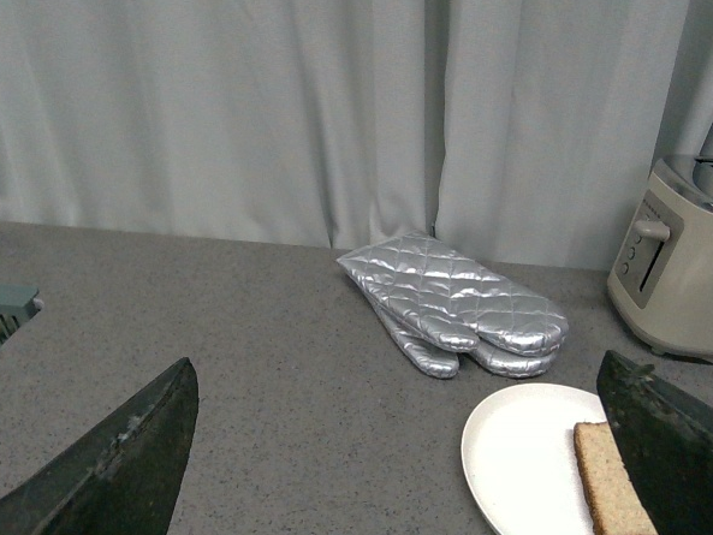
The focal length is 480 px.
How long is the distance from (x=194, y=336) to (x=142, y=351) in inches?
2.24

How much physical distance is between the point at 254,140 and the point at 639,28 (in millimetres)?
469

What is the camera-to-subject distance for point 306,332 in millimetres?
556

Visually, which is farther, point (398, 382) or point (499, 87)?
point (499, 87)

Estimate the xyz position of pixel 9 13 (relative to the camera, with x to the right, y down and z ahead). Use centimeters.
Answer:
(-43.3, -31.6, 59.4)

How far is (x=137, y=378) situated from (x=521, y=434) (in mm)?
381

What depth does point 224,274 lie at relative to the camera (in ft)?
2.139

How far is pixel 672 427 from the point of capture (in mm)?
79

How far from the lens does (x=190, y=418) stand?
9.2cm

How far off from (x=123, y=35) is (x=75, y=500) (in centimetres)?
68.6

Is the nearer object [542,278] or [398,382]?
[398,382]

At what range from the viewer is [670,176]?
0.508 meters

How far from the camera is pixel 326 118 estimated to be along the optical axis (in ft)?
2.077

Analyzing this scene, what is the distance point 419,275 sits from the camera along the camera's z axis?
604mm

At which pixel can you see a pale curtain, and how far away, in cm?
[203,106], 63.5 cm

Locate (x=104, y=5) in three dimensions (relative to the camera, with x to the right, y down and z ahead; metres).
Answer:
(-0.309, -0.321, 0.585)

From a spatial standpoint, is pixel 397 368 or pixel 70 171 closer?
pixel 397 368

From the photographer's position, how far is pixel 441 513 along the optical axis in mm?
372
